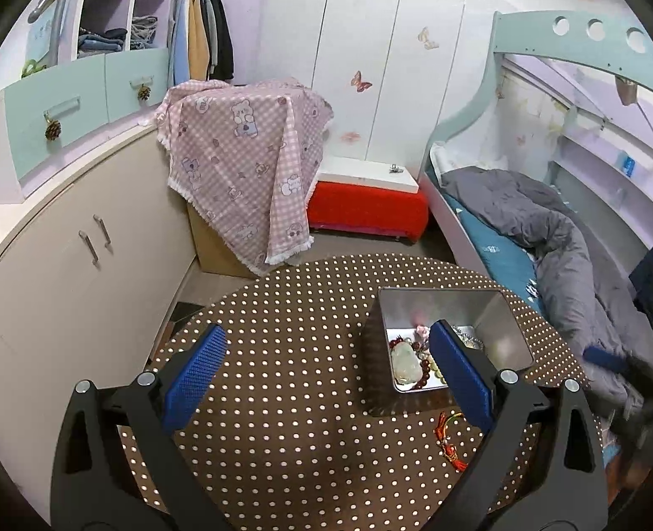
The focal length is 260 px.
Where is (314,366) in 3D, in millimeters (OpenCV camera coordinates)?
(-11, 93, 226)

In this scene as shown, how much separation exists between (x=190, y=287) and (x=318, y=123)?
1.005m

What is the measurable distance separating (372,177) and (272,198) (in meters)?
0.710

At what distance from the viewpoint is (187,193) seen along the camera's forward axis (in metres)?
0.874

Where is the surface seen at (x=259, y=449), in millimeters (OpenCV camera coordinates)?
(-53, 145, 162)

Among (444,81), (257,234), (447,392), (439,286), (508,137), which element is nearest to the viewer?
(447,392)

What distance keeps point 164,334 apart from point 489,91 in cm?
221.6

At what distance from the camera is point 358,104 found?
130.0cm

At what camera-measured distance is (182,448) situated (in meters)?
0.145

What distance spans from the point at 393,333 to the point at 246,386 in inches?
6.04

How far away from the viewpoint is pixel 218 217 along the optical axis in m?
0.946

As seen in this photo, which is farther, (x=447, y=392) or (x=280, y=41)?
(x=280, y=41)

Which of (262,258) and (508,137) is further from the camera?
(508,137)

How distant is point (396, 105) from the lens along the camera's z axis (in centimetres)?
129.2

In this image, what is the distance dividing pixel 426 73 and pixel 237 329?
1623 mm

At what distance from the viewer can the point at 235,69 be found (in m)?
1.049

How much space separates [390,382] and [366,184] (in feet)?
4.263

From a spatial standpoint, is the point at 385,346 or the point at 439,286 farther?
the point at 439,286

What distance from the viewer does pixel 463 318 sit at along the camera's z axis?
0.256 m

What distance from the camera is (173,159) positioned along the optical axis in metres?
0.755

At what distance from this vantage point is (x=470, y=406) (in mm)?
69

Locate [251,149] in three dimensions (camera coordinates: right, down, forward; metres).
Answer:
(-0.253, -0.385, 0.781)

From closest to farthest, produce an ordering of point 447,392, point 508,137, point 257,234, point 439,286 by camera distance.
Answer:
point 447,392, point 439,286, point 257,234, point 508,137
